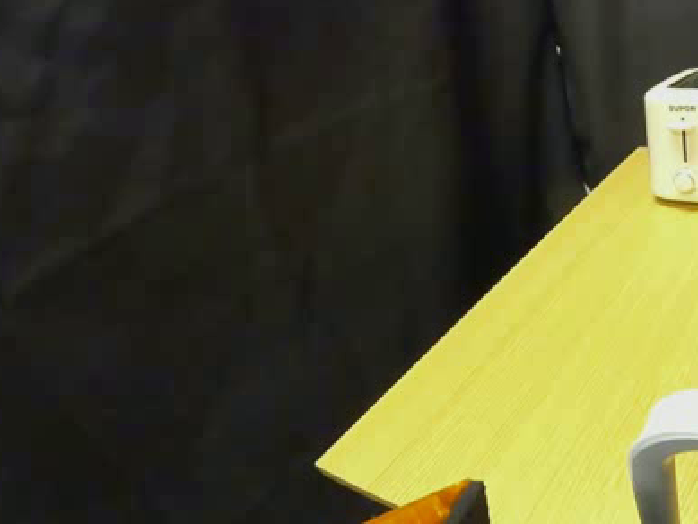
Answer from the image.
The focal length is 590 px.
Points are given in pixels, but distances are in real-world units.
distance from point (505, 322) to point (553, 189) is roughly 53.3 cm
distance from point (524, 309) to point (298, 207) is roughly 30.8 cm
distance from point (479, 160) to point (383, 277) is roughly 27.7 cm
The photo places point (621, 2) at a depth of 76.9 cm.
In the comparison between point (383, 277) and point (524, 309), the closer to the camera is point (524, 309).
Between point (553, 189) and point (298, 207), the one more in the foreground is point (298, 207).
